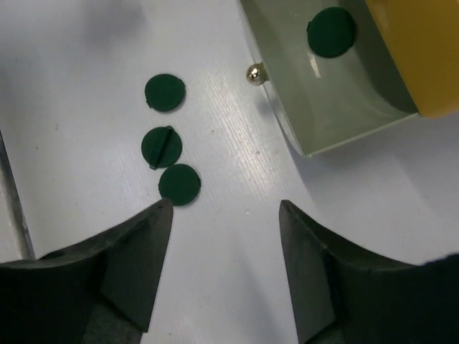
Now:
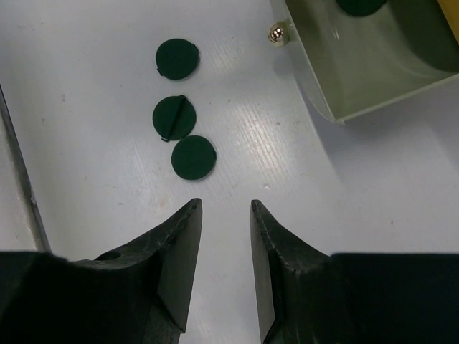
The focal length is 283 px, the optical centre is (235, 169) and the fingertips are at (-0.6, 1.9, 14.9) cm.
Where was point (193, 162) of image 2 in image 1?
[179, 189]
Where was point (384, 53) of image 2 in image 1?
[352, 91]
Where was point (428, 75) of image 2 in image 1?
[389, 114]
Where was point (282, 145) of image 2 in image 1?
[262, 173]
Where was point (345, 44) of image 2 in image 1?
[317, 82]
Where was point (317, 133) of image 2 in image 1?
[294, 162]
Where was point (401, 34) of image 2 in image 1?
[366, 75]
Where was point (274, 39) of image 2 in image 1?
[251, 79]
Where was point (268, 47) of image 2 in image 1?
[248, 83]
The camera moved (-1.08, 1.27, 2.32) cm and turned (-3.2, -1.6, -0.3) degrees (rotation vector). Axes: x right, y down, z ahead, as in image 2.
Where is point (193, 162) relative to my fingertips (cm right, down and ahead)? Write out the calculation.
Same point in image 1: (179, 189)
Lens distortion: small
Corrected for the turn = (179, 189) rotated by (3.2, 1.6, 0.3) degrees = (187, 173)
Shift in y = 173 − 162 = 11 px
Pixels from centre = 173 − 169 = 4 px
Depth = (focal length × move down − pixels from centre × move ahead) ÷ shift = (283 × 1.27 − 4 × 2.32) ÷ 11 = (359.41 − 9.28) ÷ 11 = 350.13 ÷ 11 = 31.8 cm
Right of the camera = (x − centre x) × depth ÷ focal length = (193 − 235) × 31.8 ÷ 283 = -4.7 cm
Down from the camera = (y − centre y) × depth ÷ focal length = (162 − 169) × 31.8 ÷ 283 = -0.8 cm
From the fingertips = (right, down, depth) − fingertips = (-4.7, -0.8, 31.8) − (-0.6, 1.9, 14.9) = (-4.1, -2.7, 16.9) cm
If I closed now, would that point be between the fingertips? no
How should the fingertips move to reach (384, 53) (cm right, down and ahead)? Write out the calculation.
Same point in image 1: (352, 91)
Lens distortion: small, but the parallax is too slight for a reliable depth
Depth by eye ≈ 27.7 cm
Right of the camera ≈ 14.8 cm
Down from the camera ≈ -11.6 cm
From the fingertips = (right, down, depth) − fingertips = (14.8, -11.6, 27.7) − (-0.6, 1.9, 14.9) = (15.4, -13.5, 12.8) cm
If I closed now, would that point be between the fingertips? no
